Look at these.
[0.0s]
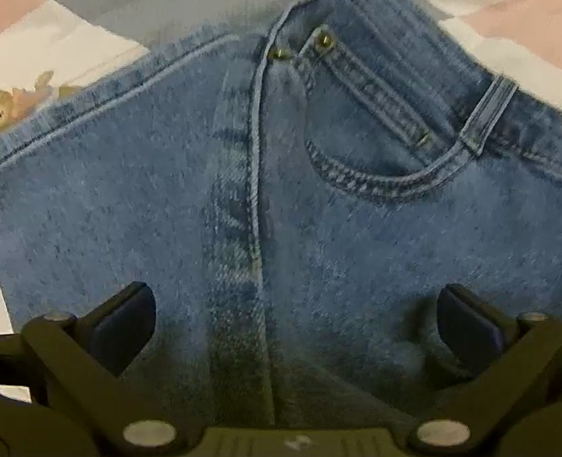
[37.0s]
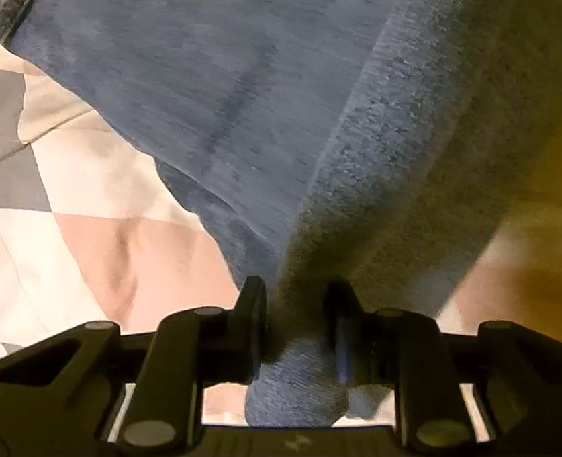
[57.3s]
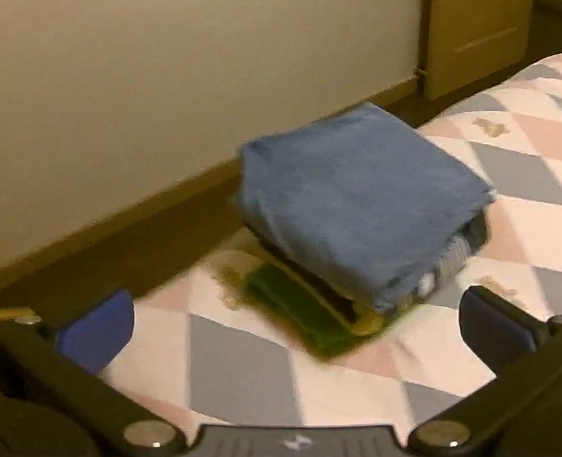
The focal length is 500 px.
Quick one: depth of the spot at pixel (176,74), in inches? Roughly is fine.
approx. 55 in
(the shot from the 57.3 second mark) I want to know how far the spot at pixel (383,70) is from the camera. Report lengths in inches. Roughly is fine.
approx. 75 in
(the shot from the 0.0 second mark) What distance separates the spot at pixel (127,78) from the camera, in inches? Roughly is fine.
approx. 9 in
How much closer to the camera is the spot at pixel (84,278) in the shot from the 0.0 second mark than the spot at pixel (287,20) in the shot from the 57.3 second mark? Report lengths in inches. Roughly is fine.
51 in
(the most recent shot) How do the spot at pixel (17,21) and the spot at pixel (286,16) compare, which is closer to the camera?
the spot at pixel (17,21)
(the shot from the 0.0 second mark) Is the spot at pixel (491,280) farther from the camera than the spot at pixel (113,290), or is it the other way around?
the spot at pixel (113,290)
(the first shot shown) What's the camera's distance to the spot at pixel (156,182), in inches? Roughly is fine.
approx. 9 in
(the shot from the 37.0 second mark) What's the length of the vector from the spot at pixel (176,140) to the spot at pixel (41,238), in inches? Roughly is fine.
approx. 6 in
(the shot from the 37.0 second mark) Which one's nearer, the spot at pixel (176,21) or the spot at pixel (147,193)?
the spot at pixel (176,21)
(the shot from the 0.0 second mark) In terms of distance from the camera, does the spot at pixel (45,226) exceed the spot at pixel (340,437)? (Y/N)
Y
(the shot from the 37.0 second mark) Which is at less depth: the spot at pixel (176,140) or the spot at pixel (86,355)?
the spot at pixel (86,355)
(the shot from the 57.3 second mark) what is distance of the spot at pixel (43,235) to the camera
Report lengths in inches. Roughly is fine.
approx. 56 in
